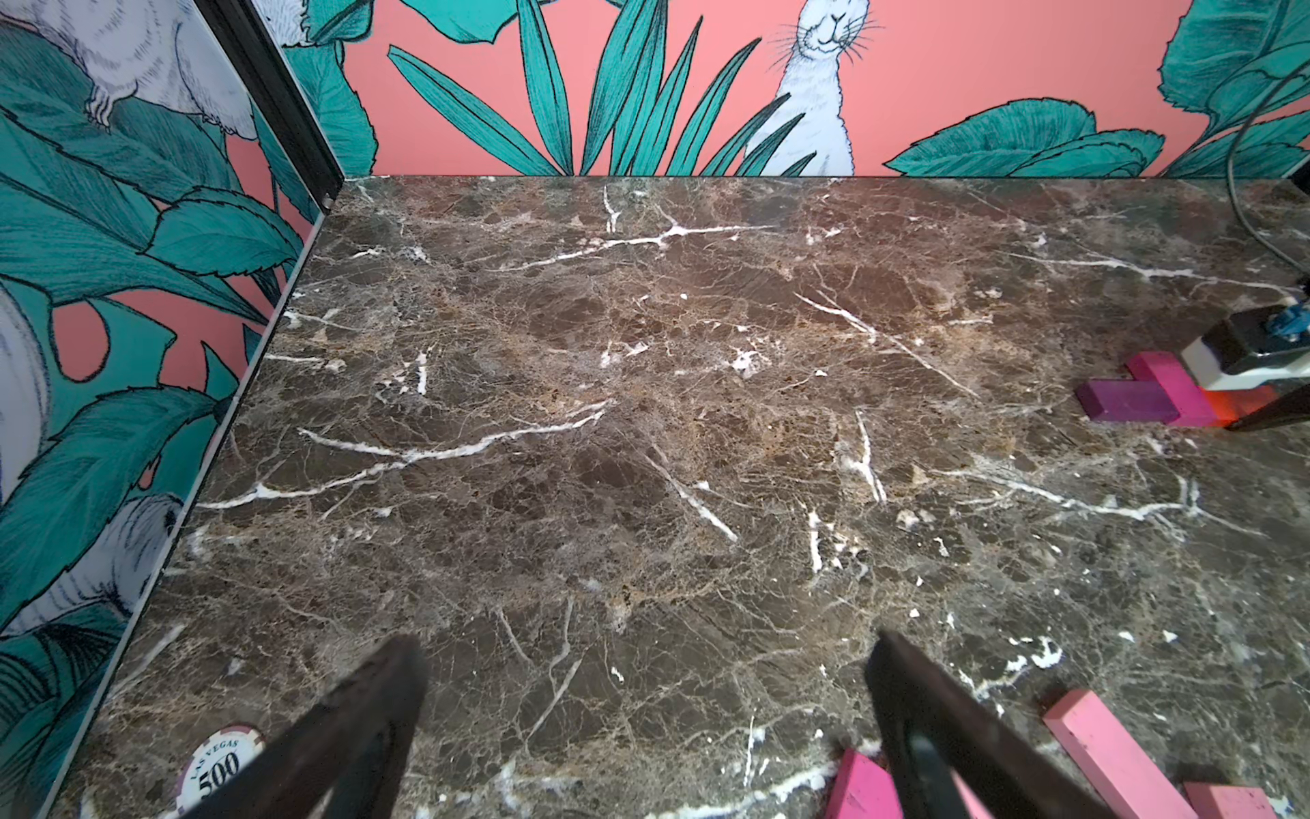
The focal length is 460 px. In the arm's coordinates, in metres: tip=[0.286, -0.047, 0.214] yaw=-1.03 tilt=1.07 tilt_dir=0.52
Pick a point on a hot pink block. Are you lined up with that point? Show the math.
Hot pink block: pixel (1121, 772)
Spot straight below the gripper: (628, 706)
Offset right in the image ≈ 0.261 m
Offset up in the image ≈ -0.027 m
Image right, in the arm's axes = (cos(yaw), sin(yaw)) = (cos(-1.03), sin(-1.03)) = (0.515, -0.857)
Image up, in the arm's axes = (-sin(yaw), cos(yaw)) = (0.857, 0.515)
Move = offset right × image right + offset up × image up = 0.261 × (0.515, -0.857) + (-0.027) × (0.857, 0.515) = (0.111, -0.238) m
New position = tip + move = (0.286, -0.047) + (0.111, -0.238) = (0.397, -0.285) m
Length of the move = √(0.111² + (-0.238)²) = 0.263 m
Lined up (within 0.02 m)? 0.263 ≥ 0.02, so no
